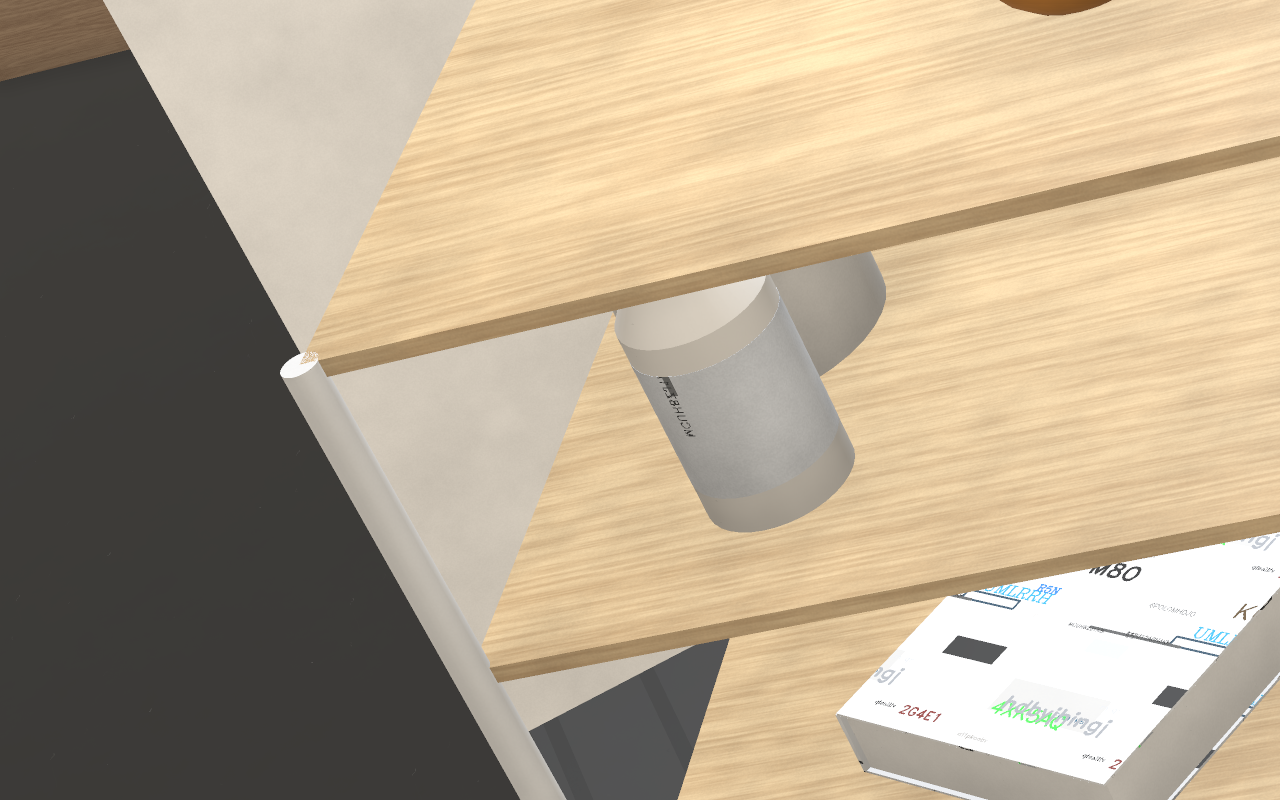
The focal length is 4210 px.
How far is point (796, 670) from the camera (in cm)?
158.6
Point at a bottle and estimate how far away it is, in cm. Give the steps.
Location: (739, 402)
Edges: (667, 434), (812, 362)
Span in the image = √((812 − 667)² + (434 − 362)²) = 162 px
Actual span ≈ 5.4 cm
Depth = focal length × actual span / span in the image = 4210 × 5.4 / 162 = 140.3 cm
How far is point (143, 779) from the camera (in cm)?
351.2
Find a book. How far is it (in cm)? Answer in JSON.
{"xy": [1078, 680], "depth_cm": 145.8}
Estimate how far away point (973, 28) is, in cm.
135.4
